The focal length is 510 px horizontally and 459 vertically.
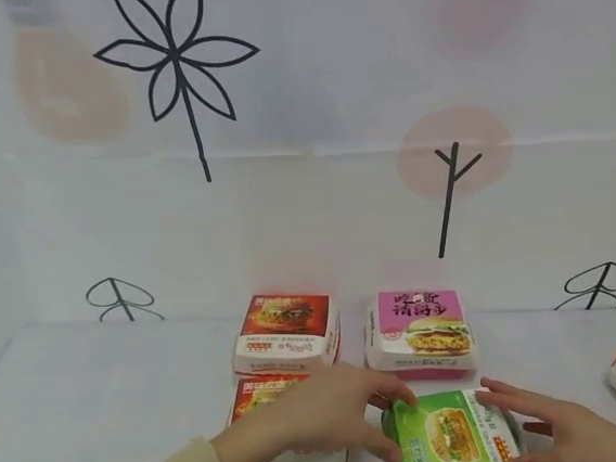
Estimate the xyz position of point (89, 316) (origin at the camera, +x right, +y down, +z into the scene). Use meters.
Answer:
(-0.300, 0.131, 0.726)

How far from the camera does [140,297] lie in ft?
2.291

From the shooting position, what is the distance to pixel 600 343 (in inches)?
24.67

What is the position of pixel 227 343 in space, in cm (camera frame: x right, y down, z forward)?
(-10.6, 16.7, 68.7)

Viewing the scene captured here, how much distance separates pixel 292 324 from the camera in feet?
1.972

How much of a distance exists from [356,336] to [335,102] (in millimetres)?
340

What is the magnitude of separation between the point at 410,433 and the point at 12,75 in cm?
52.0

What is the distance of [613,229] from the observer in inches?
22.25

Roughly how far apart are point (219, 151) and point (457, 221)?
0.274 metres

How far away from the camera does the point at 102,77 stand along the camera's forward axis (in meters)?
0.486

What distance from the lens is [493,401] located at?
0.484 m

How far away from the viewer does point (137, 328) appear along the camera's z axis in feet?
2.377

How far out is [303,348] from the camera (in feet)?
1.879

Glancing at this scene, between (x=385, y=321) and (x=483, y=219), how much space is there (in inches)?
6.91

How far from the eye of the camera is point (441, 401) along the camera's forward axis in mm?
497

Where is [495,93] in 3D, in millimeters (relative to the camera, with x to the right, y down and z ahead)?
(178, -144, 472)

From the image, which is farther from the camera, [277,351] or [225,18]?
[277,351]

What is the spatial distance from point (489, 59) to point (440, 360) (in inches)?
13.79

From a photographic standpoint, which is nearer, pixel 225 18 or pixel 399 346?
pixel 225 18

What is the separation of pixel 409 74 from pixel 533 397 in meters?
0.354
